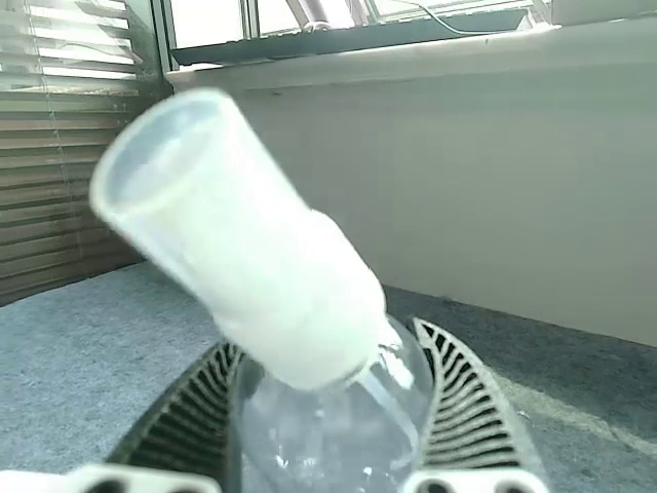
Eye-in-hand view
**Which is farther out, the surface at (70, 349) or the surface at (106, 269)?
1. the surface at (106, 269) 2. the surface at (70, 349)**
1

**Which is closer to where the photo was taken from, the surface at (279, 297) or the surface at (500, 267)?
1. the surface at (500, 267) 2. the surface at (279, 297)**
2

**is the surface at (409, 344) nearer to camera compared to the surface at (95, 43)
1. No 2. Yes**
2

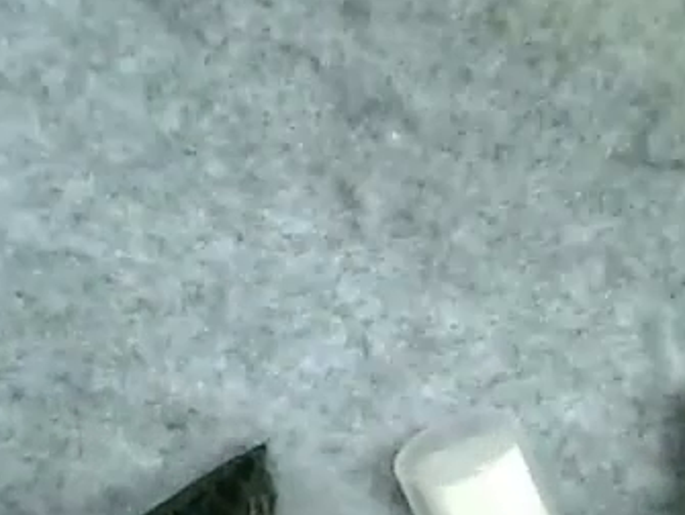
**Which is farther out, the surface at (665, 460) or the surface at (176, 513)?
1. the surface at (665, 460) 2. the surface at (176, 513)**
1

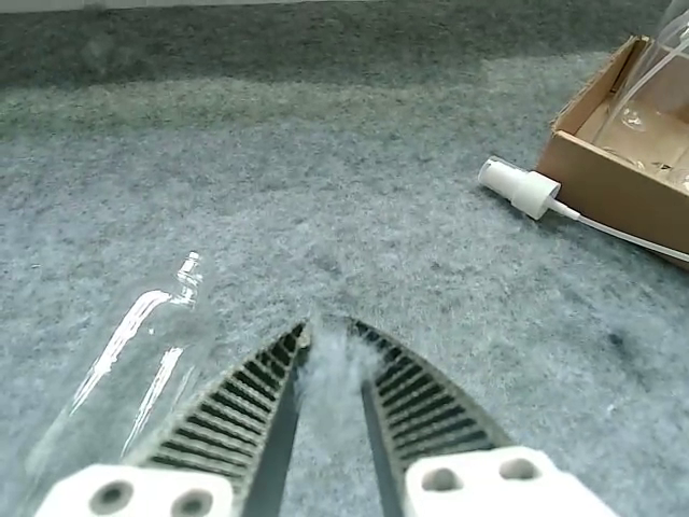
**Which is farther out, the surface at (517, 320) or the surface at (68, 56)?
1. the surface at (517, 320) 2. the surface at (68, 56)**
2

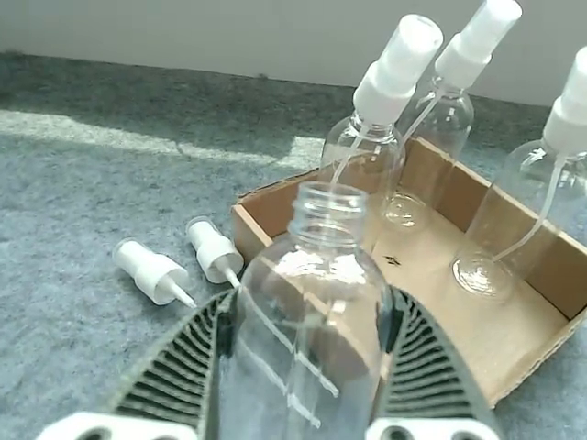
**Which is farther out, the surface at (445, 364) or the surface at (488, 335)?
1. the surface at (488, 335) 2. the surface at (445, 364)**
1

